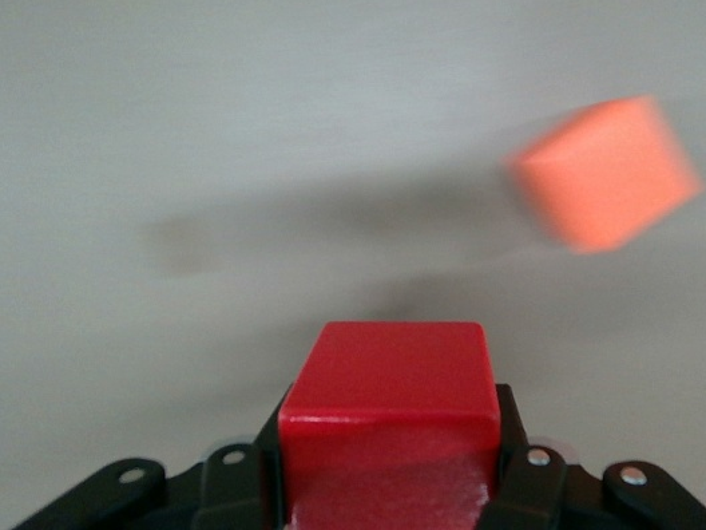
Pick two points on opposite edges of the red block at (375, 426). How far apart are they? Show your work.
Real size ≈ 5.0 cm
Opposite edges: (280, 426), (499, 426)
Apparent size = 499 - 280 = 219 px
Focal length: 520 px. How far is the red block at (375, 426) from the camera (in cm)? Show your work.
Distance from the camera = focal length * real size / apparent size = 520 * 5.0 / 219 = 11.9 cm
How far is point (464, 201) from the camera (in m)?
0.26
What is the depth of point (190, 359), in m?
0.26
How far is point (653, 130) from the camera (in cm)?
21.6
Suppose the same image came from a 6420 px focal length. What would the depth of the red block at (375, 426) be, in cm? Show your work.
Distance from the camera = focal length * real size / apparent size = 6420 * 5.0 / 219 = 146.6 cm
